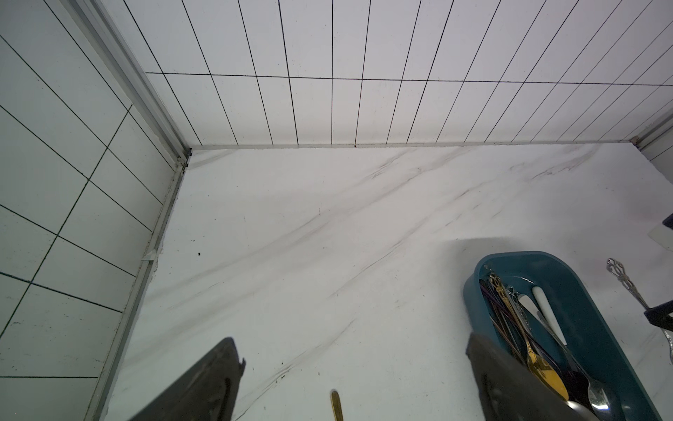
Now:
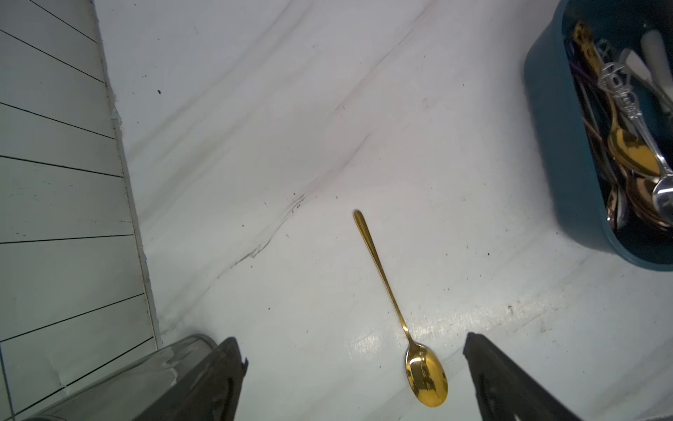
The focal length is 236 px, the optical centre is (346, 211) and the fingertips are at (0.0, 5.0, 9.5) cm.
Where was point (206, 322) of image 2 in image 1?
out of view
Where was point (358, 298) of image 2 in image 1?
out of view
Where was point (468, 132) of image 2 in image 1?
[428, 333]
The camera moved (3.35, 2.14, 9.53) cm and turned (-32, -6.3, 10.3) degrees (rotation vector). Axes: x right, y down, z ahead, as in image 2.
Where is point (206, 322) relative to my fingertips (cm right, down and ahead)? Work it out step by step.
In image 1: out of view, so can't triangulate
Depth ≈ 28.4 cm
Right of the camera ≈ -17.0 cm
Down from the camera ≈ 12.7 cm
From the fingertips = (right, down, depth) − fingertips = (-17.0, 12.7, 28.4) − (0.0, 5.0, 9.5) = (-17.0, 7.7, 18.9) cm
Would the fingertips close on that exact spot? no
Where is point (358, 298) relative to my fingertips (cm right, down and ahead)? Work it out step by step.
In image 1: out of view, so can't triangulate
Depth ≈ 27.3 cm
Right of the camera ≈ 1.3 cm
Down from the camera ≈ 9.5 cm
From the fingertips = (right, down, depth) − fingertips = (1.3, 9.5, 27.3) − (0.0, 5.0, 9.5) = (1.3, 4.5, 17.8) cm
Would the fingertips close on that exact spot? no
